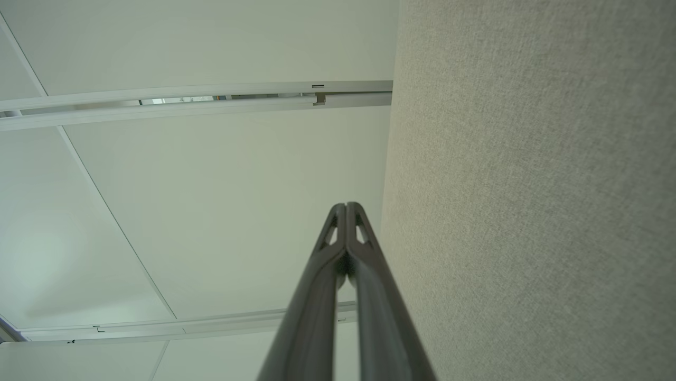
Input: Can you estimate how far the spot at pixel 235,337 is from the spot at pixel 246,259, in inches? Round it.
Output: 16
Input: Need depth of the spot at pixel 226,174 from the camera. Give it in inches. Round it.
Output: 34
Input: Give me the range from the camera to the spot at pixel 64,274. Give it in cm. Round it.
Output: 99
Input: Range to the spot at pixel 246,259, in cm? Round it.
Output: 107
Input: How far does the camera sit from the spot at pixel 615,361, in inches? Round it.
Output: 5
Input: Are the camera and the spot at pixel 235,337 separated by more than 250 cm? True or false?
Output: false
